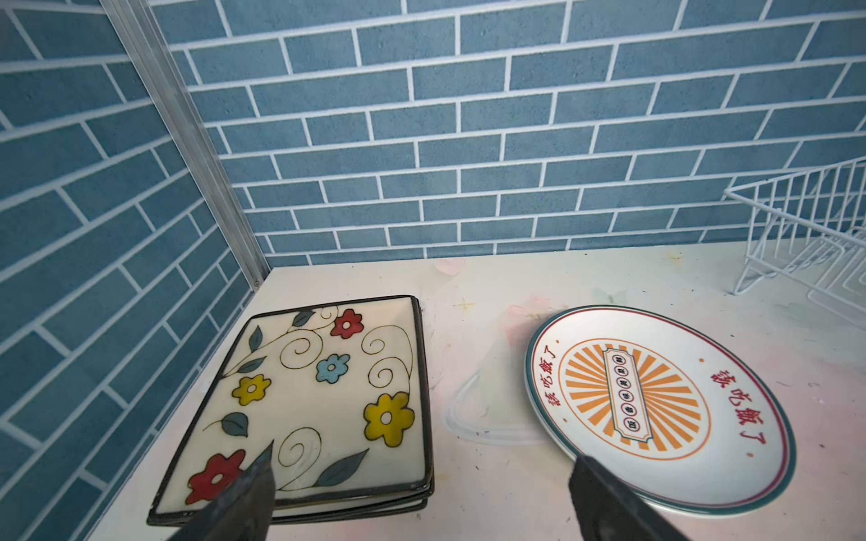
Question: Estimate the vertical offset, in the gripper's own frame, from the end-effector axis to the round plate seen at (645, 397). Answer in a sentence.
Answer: In gripper coordinates, the vertical correction needed to align with the round plate seen at (645, 397) is 13.0 cm down.

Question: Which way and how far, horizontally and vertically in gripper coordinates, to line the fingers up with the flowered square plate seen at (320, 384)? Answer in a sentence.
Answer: To center the flowered square plate seen at (320, 384) on the tool axis, the gripper moves 11.1 cm left and 14.6 cm down.

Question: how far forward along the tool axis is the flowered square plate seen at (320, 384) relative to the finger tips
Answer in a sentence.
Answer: Along the tool axis, the flowered square plate seen at (320, 384) sits beyond the tool tip by 18.8 cm.

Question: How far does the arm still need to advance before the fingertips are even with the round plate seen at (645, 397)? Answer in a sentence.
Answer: Along the gripper's pointing direction, the round plate seen at (645, 397) lies ahead of the fingertips by 15.4 cm.

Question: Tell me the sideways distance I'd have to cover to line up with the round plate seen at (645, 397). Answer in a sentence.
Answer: The left-right offset of the round plate seen at (645, 397) with respect to the end effector is 21.4 cm right.

